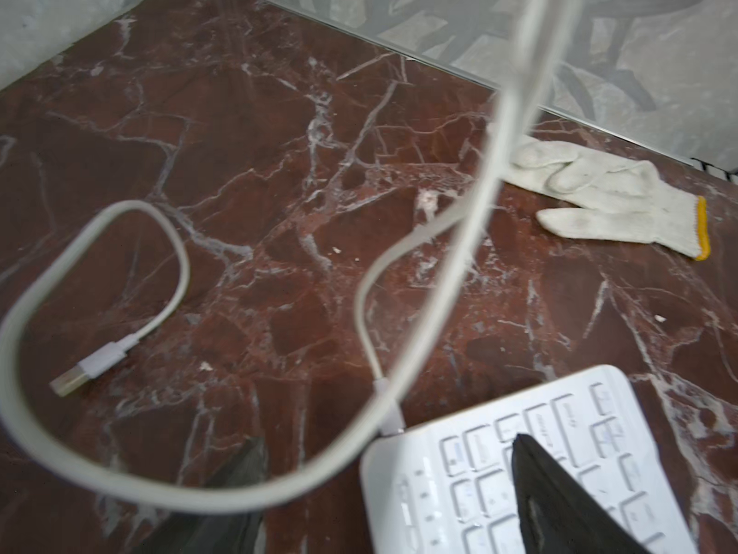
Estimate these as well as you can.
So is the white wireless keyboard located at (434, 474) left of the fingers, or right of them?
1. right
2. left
1.

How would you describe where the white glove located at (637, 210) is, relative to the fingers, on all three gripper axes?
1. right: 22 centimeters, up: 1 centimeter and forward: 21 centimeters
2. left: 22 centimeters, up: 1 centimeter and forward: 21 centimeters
1.

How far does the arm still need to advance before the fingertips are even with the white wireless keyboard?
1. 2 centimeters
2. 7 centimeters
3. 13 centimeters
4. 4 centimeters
1.

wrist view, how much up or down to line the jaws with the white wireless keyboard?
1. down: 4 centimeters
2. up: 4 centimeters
1.

